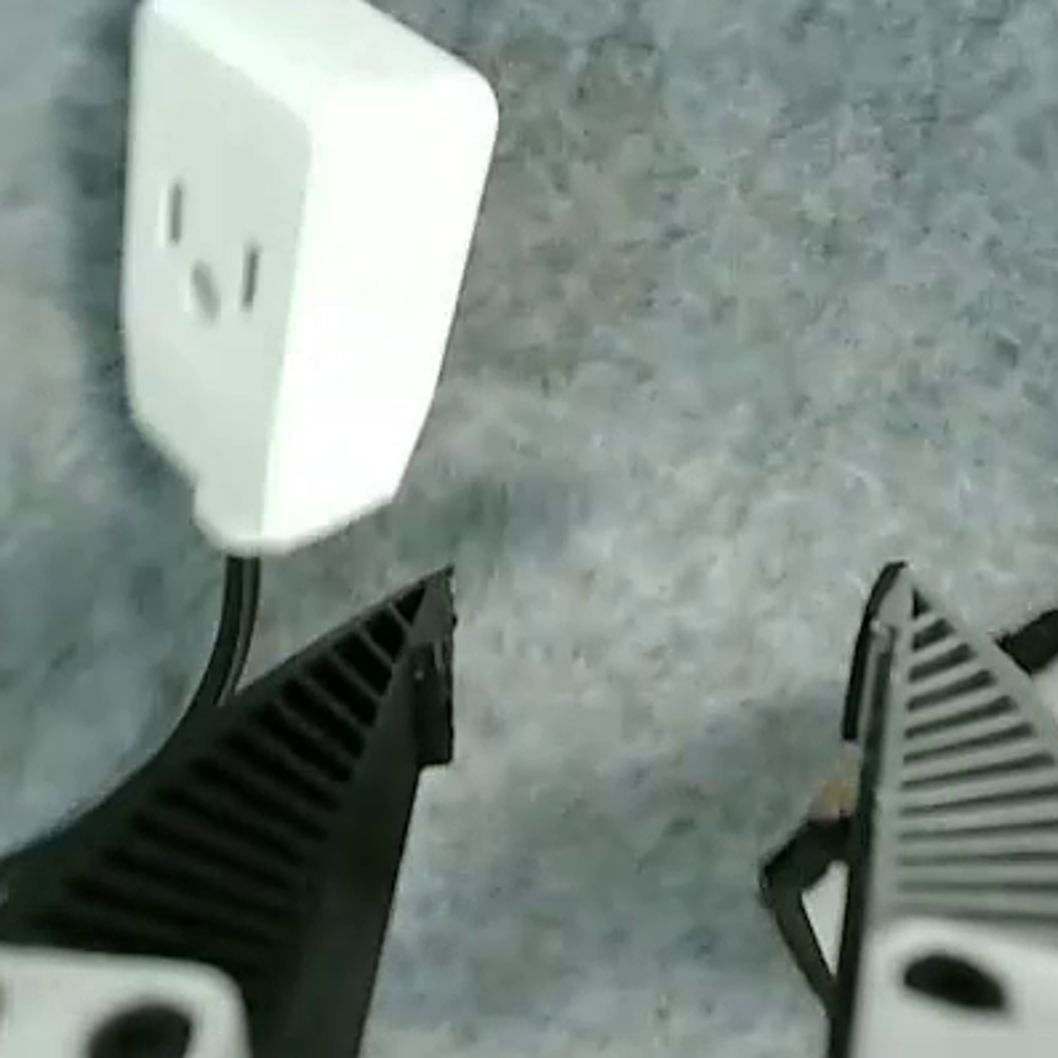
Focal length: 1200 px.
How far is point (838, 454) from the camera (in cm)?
15.9
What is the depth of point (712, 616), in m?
0.171
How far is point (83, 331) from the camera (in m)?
0.136
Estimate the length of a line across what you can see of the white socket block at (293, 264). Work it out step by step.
Real span ≈ 3.6 cm
Endpoints: (122, 257), (463, 272)
Span in the image = √((463 − 122)² + (272 − 257)²) = 341 px
